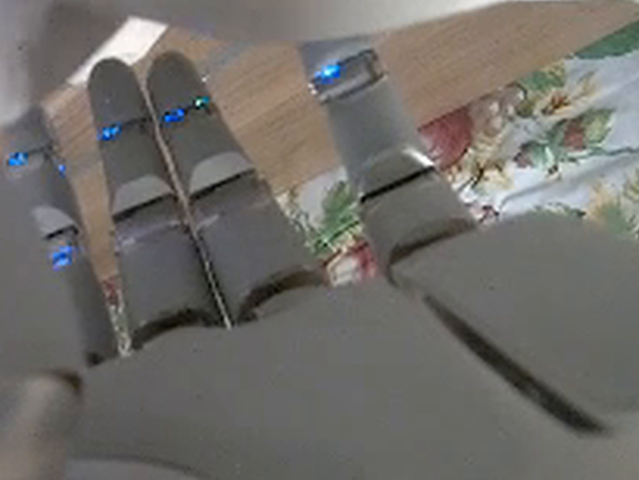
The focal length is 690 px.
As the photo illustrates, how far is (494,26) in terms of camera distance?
554mm

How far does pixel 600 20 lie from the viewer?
1.957 ft

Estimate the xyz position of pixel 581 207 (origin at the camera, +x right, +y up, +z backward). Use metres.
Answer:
(0.181, 0.024, -0.640)

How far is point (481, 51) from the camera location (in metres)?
0.583

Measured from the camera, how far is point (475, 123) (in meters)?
0.679

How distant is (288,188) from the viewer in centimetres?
75.1

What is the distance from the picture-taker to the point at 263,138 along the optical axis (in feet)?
2.035

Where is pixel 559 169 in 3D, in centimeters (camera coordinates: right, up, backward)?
(16.9, 5.1, -64.8)

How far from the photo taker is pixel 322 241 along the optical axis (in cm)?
74.2

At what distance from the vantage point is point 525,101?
665 mm

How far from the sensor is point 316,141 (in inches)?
26.12
